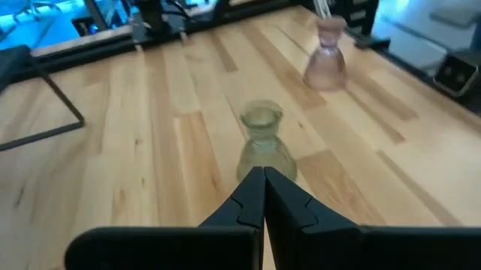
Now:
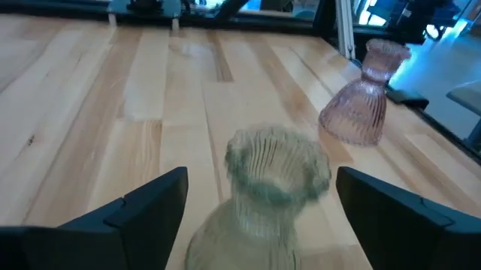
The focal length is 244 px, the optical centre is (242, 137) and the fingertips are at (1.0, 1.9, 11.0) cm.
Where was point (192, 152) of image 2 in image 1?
[225, 123]
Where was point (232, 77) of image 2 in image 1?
[236, 67]
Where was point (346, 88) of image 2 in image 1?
[314, 55]
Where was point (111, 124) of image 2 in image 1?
[172, 121]
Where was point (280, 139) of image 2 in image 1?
[260, 105]
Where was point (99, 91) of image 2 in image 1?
[156, 103]
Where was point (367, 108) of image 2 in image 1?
[330, 65]
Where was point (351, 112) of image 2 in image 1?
[321, 70]
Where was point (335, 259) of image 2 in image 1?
[318, 158]
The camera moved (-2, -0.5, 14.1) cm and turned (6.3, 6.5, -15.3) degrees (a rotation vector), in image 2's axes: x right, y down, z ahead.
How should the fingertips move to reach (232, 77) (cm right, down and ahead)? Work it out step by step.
Match in image 1: (236, 67)
Lens distortion: small
Without the rotation = (236, 67) rotated by (-6.3, -6.5, 15.3) degrees = (224, 92)
Parallax in y = 92 − 77 = 15 px
Pixels from centre = 92 − 137 = -45 px
Depth = (focal length × move down − pixels from centre × move ahead) ÷ parallax = (244 × (-0.5) − (-45) × 14.1) ÷ 15 = (-122 − (-634.5)) ÷ 15 = 512.5 ÷ 15 = 34.2 cm
Right of the camera = (x − centre x) × depth ÷ focal length = (232 − 242) × 34.2 ÷ 244 = -1.4 cm
Down from the camera = (y − centre y) × depth ÷ focal length = (77 − 137) × 34.2 ÷ 244 = -8.4 cm
Offset = (right, down, depth) − fingertips = (-1.4, -8.4, 34.2) − (1.0, 1.9, 11.0) = (-2.4, -10.3, 23.2) cm
Between the fingers? no
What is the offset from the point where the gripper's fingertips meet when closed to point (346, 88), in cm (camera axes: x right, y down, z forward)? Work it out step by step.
Match in image 1: (314, 55)
Lens distortion: small
Without the rotation = (314, 55) rotated by (-6.3, -6.5, 15.3) degrees = (298, 102)
Parallax in x = 298 − 346 = -48 px
Pixels from centre = 298 − 242 = 56 px
Depth = (focal length × move right − pixels from centre × move ahead) ÷ parallax = (244 × (-2) − 56 × 14.1) ÷ (-48) = (-488 − 789.6) ÷ (-48) = -1277.6 ÷ (-48) = 26.6 cm
Right of the camera = (x − centre x) × depth ÷ focal length = (346 − 242) × 26.6 ÷ 244 = 11.3 cm
Down from the camera = (y − centre y) × depth ÷ focal length = (88 − 137) × 26.6 ÷ 244 = -5.3 cm
Offset = (right, down, depth) − fingertips = (11.3, -5.3, 26.6) − (1.0, 1.9, 11.0) = (10.3, -7.2, 15.6) cm
Between the fingers? no
